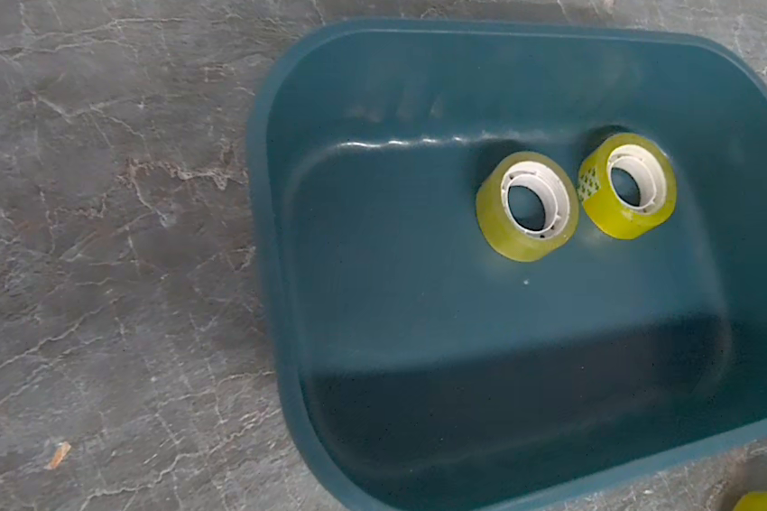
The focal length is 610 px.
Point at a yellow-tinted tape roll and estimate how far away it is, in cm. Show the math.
Position in the image: (628, 152)
Opposite edges: (599, 146), (657, 226)
Span in the image = sqrt((657 - 599)^2 + (226 - 146)^2) = 99 px
Actual span ≈ 4.7 cm
Distance from the camera = focal length * actual span / span in the image = 610 * 4.7 / 99 = 29.0 cm
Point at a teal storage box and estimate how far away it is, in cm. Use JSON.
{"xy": [489, 385], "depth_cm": 26.4}
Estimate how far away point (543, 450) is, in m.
0.263
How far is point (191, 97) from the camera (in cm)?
25.2
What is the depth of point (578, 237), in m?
0.302
